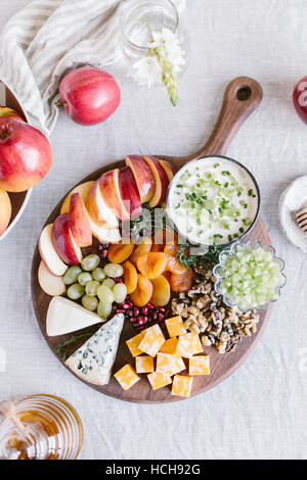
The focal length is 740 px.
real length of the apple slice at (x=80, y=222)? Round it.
7 cm
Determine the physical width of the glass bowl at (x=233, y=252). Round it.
9 cm
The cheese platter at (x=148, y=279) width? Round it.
30 cm
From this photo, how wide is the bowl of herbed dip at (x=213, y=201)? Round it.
11 cm
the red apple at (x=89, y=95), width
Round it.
8 cm
